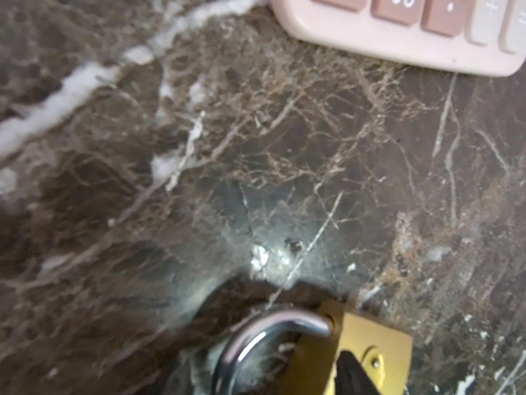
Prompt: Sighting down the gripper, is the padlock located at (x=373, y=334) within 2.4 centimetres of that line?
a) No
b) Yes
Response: a

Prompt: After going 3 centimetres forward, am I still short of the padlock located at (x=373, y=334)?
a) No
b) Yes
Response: a

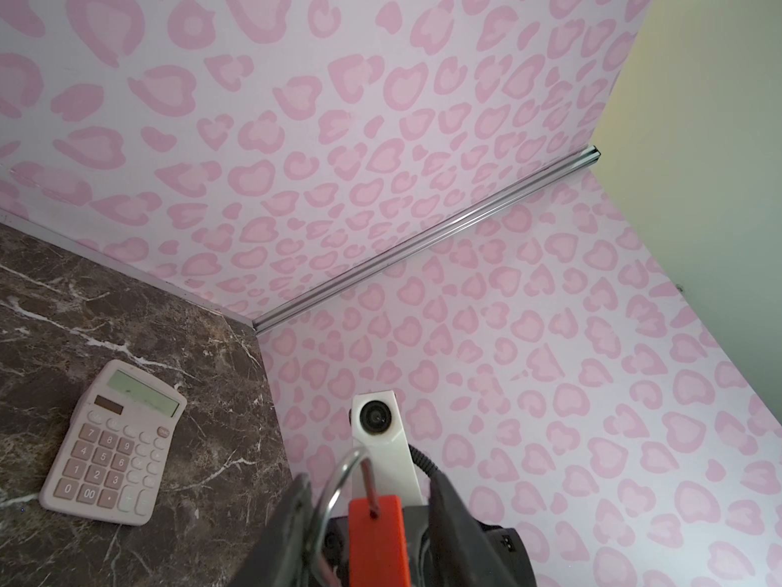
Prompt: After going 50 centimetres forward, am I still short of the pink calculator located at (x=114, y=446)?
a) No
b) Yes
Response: a

